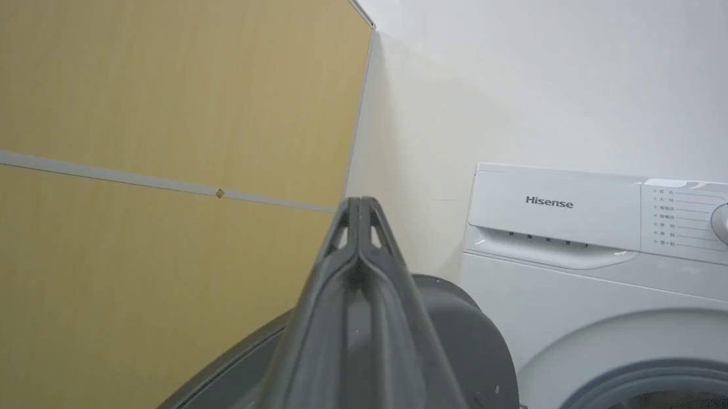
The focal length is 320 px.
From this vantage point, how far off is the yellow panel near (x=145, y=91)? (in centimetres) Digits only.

39.1

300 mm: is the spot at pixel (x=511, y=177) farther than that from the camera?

yes

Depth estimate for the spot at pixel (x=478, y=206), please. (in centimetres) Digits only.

45.1

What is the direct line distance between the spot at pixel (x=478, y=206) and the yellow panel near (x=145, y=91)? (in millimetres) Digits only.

463

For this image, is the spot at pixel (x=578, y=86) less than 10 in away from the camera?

no

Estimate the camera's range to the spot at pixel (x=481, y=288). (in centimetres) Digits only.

43.5

